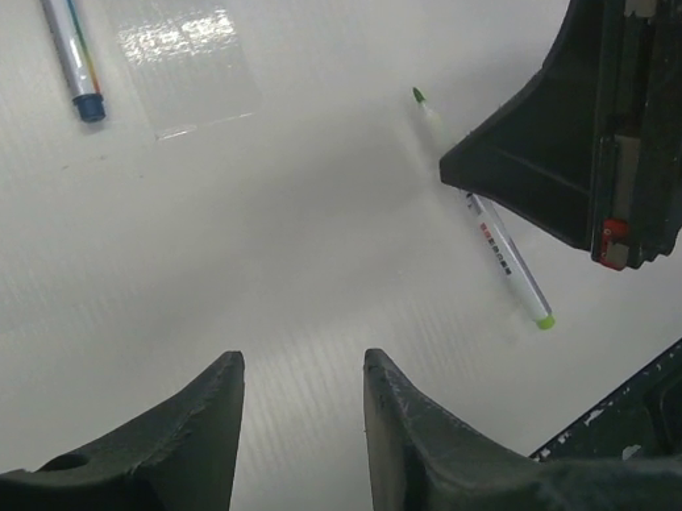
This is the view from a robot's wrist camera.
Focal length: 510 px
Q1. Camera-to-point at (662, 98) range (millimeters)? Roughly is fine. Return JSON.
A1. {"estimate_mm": 131}

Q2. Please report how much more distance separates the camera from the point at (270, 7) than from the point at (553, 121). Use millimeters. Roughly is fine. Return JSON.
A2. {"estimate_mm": 44}

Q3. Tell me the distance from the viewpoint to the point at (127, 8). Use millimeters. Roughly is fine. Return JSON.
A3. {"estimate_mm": 196}

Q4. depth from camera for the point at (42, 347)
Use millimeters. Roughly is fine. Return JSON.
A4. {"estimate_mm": 176}

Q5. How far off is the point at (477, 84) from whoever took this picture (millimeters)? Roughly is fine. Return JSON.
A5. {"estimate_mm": 273}

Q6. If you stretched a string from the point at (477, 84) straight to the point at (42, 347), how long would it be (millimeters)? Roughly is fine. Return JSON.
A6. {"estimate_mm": 236}

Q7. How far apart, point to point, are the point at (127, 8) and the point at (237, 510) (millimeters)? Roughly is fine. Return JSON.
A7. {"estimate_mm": 203}

